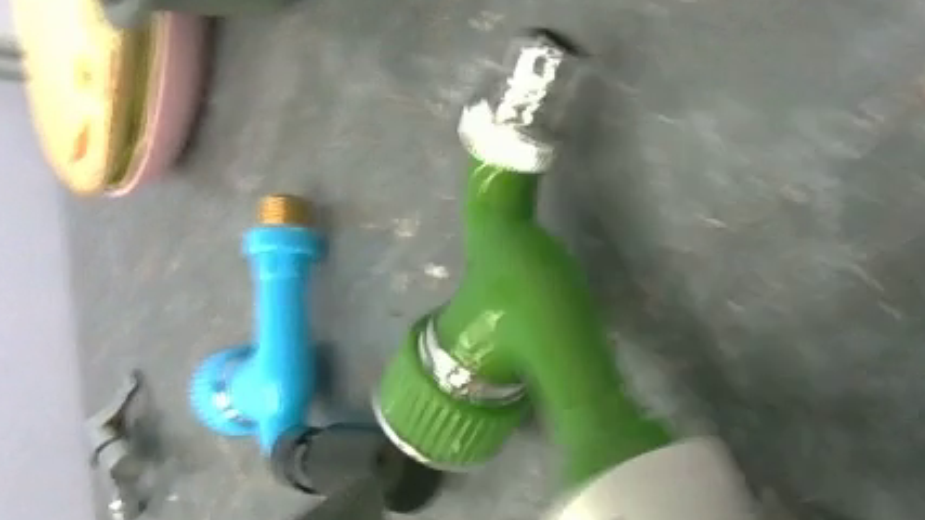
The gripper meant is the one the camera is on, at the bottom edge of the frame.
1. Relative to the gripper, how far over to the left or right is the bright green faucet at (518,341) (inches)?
My estimate is 0.5 inches to the left.
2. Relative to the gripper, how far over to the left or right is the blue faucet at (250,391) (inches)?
My estimate is 4.9 inches to the left.
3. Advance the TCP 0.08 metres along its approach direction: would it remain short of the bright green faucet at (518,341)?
No.
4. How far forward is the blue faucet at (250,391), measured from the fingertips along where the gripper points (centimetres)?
I'd say 12.4 centimetres.
